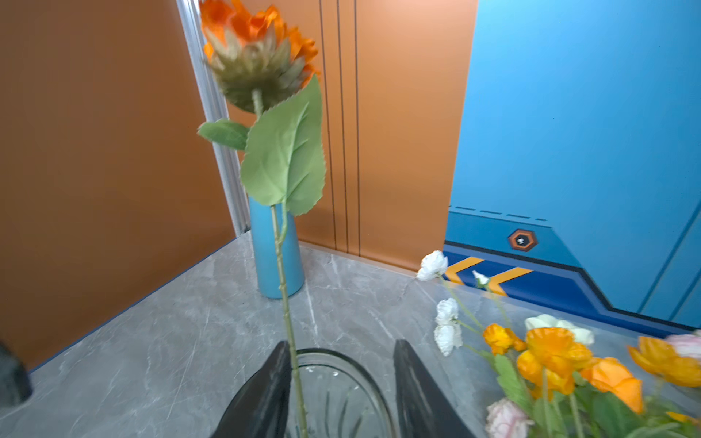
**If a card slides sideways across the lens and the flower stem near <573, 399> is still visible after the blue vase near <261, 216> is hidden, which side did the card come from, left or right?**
Left.

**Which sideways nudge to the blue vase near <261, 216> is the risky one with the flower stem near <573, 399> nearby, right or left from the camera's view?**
Right.

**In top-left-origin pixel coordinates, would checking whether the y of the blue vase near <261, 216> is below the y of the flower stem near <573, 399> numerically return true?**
Yes.

